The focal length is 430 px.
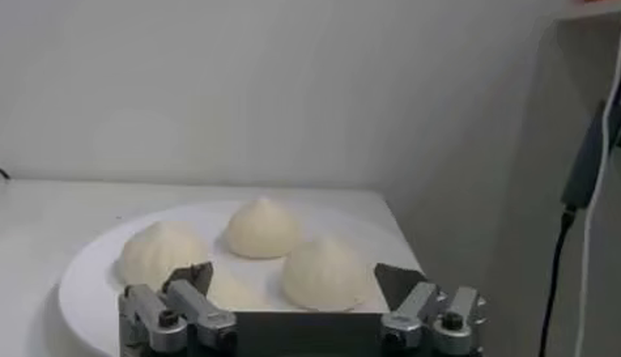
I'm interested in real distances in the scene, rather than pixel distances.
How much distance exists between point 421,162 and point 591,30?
0.968 ft

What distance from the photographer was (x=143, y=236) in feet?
1.262

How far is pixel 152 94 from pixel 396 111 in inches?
14.88

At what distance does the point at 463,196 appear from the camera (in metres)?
0.715

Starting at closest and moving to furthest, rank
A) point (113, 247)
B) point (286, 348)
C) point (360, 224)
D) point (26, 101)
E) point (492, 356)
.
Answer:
1. point (286, 348)
2. point (113, 247)
3. point (360, 224)
4. point (26, 101)
5. point (492, 356)

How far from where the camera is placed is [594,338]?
797mm

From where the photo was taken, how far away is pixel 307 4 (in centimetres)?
61.9

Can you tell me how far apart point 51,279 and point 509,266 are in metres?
0.687

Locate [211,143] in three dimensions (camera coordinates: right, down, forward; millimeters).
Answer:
(-158, -56, 676)

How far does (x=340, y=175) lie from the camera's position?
698 millimetres

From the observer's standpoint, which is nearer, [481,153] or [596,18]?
[596,18]

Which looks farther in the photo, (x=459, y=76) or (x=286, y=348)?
(x=459, y=76)

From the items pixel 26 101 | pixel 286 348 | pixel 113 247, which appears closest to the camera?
pixel 286 348

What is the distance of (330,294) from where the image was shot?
13.87 inches

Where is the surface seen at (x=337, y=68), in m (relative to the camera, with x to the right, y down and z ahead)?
(0.039, -0.163, 0.648)

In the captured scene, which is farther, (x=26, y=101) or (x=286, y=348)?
(x=26, y=101)

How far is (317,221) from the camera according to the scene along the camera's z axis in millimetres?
523

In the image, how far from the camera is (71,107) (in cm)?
66.3

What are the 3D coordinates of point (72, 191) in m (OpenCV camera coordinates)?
(-0.384, 0.021, 0.668)

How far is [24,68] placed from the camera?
64.4cm

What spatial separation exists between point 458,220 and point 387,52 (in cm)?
29.4

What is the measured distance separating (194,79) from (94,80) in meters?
0.160

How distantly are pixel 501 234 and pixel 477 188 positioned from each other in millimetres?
94
